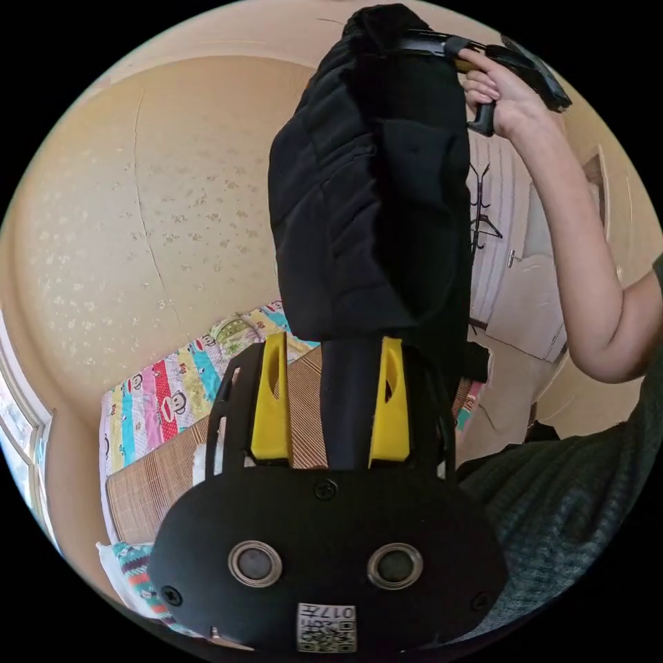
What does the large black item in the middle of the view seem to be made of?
It seems to be made of fabric.
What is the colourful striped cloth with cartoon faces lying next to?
It is next to the wall with the faded floral pattern.
How far is the bed at (173, 428) to the spot at (477, 348) in m? Leave out the unit.
1.556
What distance separates the spot at (215, 204) from the camera in m? Leave out the unit.
0.924
Which object, the bed at (173, 428) or the spot at (260, 284), has more distance to the camera?
spot at (260, 284)
the depth at the spot at (184, 289) in m? Leave out the unit.
1.016
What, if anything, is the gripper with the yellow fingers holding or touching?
It appears to be holding a piece of black clothing.
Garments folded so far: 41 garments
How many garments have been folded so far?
41 garments
